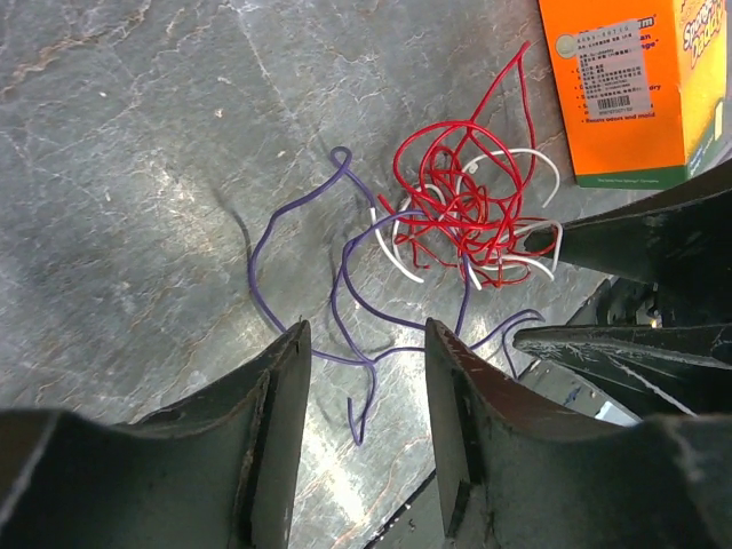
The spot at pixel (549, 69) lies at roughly 26.5 cm from the camera.
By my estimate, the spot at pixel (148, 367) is 14.8 cm from the camera.
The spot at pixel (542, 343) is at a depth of 19.9 cm.
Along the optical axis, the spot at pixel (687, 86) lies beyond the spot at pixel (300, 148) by 6.0 cm.
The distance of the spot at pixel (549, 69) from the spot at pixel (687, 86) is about 7.2 cm.
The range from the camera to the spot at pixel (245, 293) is 16.6 cm.
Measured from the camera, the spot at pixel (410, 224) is 20.4 cm away.
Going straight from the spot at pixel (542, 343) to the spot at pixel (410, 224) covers 8.0 cm.
